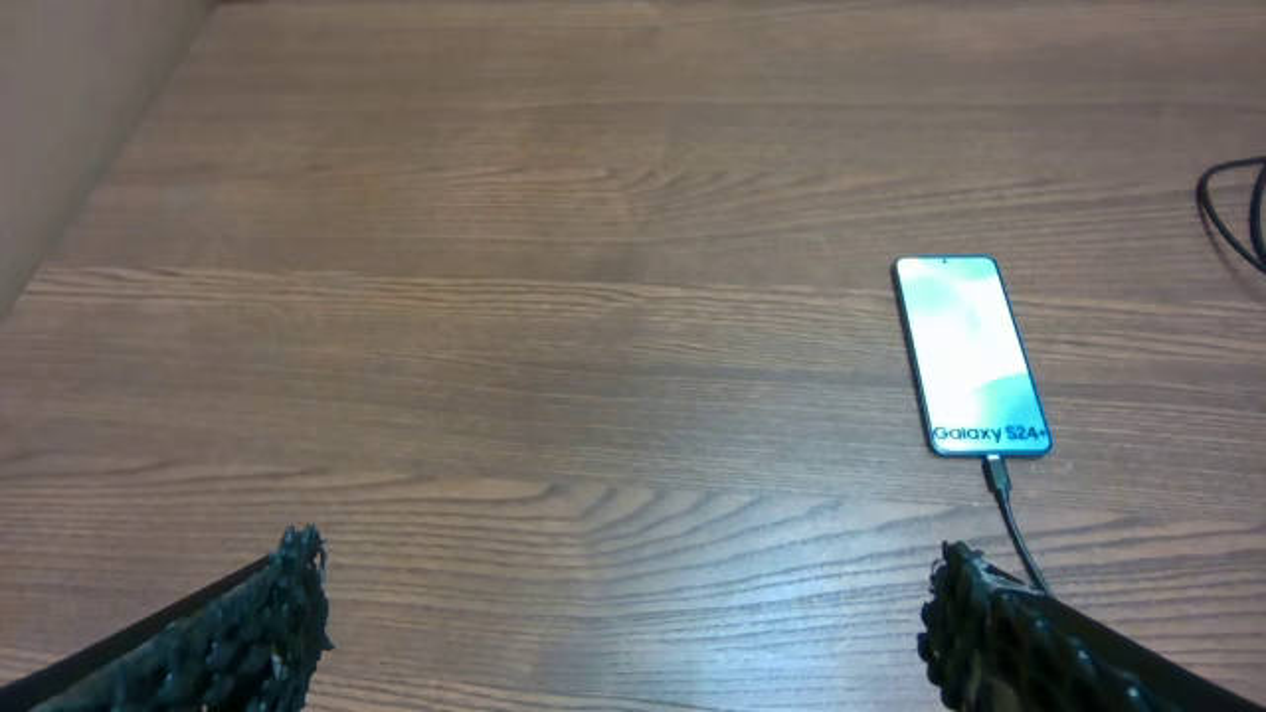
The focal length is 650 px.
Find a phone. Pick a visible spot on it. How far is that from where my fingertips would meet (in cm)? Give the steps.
Where the fingertips would meet: at (628, 584), depth ≈ 9.5 cm
Phone: at (974, 378), depth ≈ 43.1 cm
Ahead = object depth - fingertip depth = 43.1 - 9.5 = 33.6 cm
Right of the fingertips ≈ 23.0 cm
Down from the fingertips ≈ -1.9 cm
Straight-line distance = √(ahead² + right² + down²) = √(33.6² + 23.0² + (-1.9)²) = 40.8 cm
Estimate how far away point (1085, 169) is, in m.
0.532
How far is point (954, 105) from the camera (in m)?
0.579
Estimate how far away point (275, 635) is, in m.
0.084
